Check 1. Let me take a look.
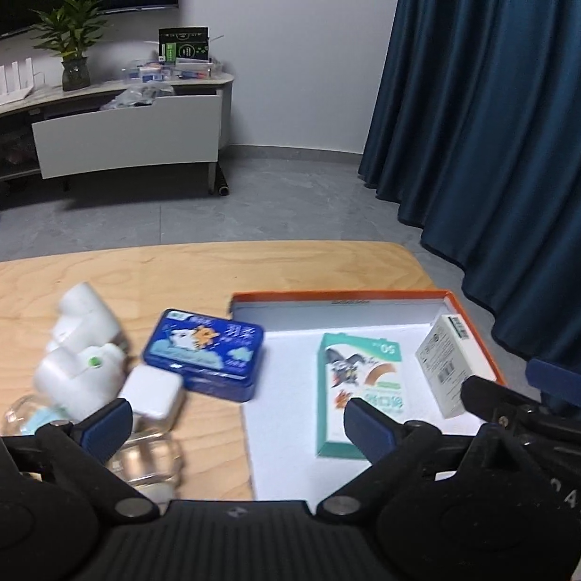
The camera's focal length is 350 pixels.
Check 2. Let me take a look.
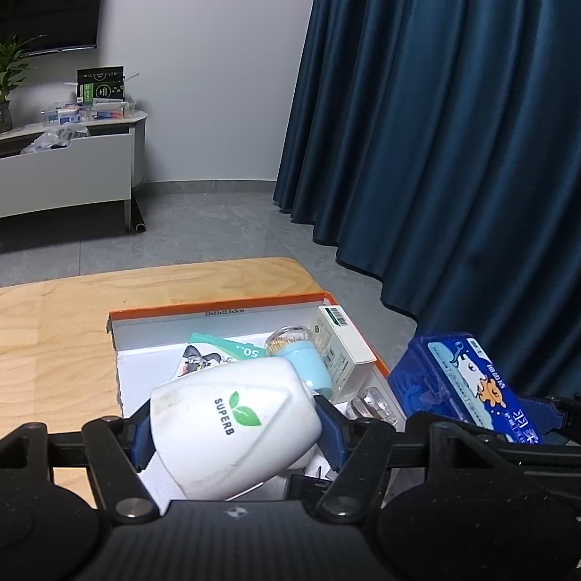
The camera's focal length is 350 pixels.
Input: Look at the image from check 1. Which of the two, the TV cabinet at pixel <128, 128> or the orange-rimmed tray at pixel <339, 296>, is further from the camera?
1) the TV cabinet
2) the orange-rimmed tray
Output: 1
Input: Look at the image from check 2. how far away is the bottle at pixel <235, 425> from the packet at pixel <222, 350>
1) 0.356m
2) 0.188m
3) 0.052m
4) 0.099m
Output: 2
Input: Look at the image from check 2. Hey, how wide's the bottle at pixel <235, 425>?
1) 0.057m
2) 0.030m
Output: 1
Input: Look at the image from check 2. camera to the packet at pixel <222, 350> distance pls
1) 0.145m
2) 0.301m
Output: 2
